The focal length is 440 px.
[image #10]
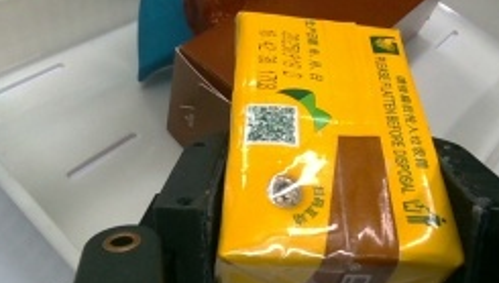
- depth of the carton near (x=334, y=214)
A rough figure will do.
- 0.08m
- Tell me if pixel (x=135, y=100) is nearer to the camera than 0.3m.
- Yes
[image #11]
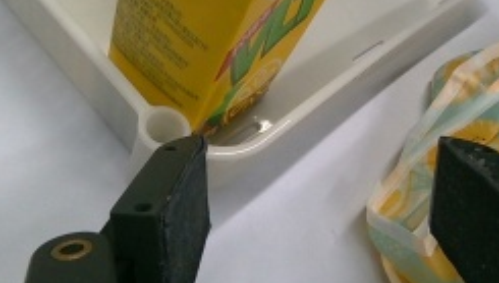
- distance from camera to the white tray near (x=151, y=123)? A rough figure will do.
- 0.14m
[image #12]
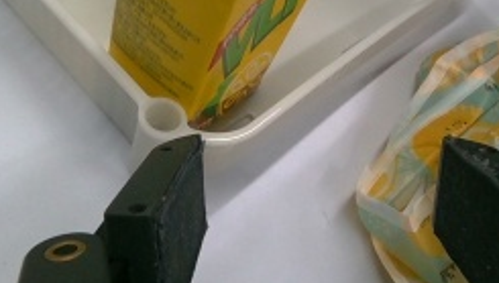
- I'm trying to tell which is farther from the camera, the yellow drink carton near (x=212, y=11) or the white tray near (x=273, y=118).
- The white tray
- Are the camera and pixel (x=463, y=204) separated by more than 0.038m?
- Yes
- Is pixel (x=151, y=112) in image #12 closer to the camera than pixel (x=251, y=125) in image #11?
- Yes
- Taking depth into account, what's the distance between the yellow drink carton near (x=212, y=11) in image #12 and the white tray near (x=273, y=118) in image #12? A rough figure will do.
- 0.06m
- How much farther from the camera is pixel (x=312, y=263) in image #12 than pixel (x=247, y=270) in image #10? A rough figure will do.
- 0.11m
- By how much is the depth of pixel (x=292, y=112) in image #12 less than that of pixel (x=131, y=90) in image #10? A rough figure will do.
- 0.03m
